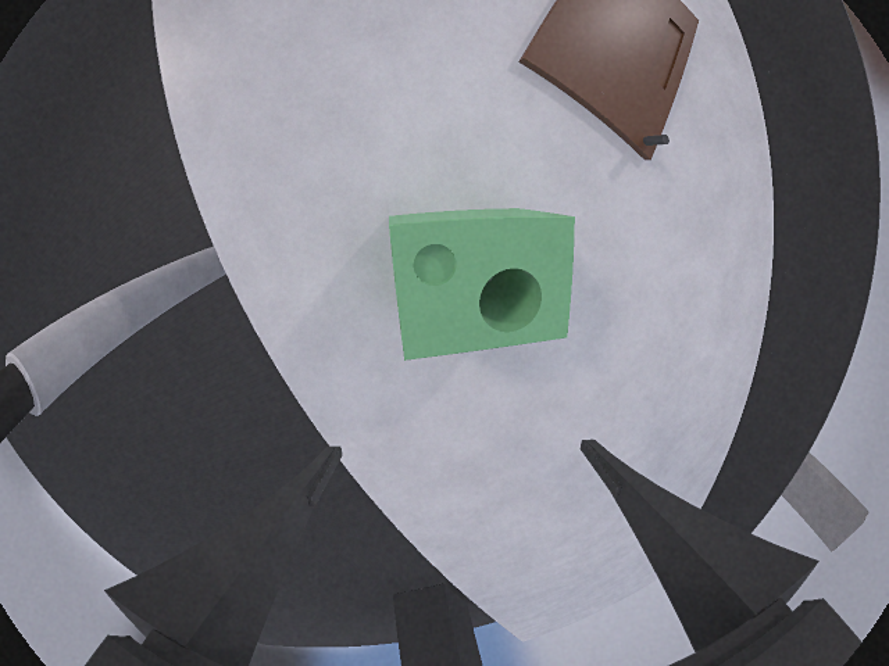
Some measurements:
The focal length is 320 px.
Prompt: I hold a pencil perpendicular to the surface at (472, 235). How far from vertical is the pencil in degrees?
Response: 0

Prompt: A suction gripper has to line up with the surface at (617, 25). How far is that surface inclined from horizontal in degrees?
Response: 0

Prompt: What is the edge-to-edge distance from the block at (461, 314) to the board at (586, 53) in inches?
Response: 3.7

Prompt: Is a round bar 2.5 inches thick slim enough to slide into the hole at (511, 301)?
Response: No.

